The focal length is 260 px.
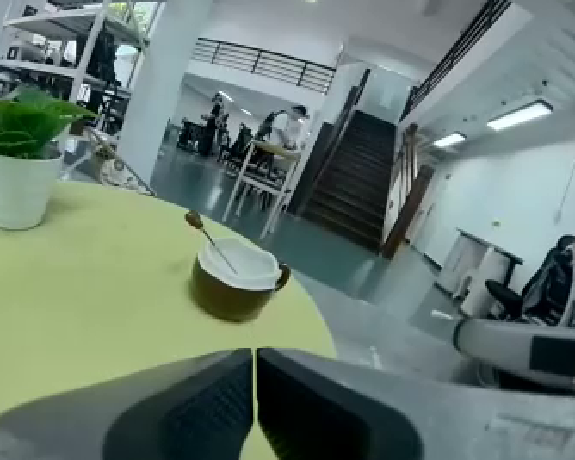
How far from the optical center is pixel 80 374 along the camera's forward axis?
13.8cm

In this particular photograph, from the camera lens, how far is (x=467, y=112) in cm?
327.9

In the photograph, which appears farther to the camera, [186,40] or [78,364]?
[186,40]

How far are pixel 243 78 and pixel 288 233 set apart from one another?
5.162 metres

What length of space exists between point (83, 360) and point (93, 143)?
5.554 ft

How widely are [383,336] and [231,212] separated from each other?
5.108 ft

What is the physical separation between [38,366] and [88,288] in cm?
10.2

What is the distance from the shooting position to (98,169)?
48.21 inches

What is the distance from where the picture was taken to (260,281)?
0.870ft

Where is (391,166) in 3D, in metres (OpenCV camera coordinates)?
(1.893, -1.120, 4.531)

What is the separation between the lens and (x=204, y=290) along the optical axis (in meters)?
0.254

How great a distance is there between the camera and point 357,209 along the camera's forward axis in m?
3.713

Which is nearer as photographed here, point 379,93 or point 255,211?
point 255,211

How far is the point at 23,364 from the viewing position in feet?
0.376

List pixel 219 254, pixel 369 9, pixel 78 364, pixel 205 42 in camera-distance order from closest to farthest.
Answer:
pixel 78 364 → pixel 219 254 → pixel 369 9 → pixel 205 42

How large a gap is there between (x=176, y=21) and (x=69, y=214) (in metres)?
1.846

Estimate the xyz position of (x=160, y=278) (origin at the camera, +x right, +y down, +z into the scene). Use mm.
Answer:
(-152, 61, 289)

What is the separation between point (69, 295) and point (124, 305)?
0.055 m

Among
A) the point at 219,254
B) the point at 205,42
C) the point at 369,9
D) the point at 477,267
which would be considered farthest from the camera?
the point at 205,42

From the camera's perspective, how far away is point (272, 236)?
219.3 centimetres

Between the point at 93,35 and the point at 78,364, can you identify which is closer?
the point at 78,364

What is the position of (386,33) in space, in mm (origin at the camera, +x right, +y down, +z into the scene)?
(2438, -4431, 4993)

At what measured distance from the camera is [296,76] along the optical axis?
571.0 cm
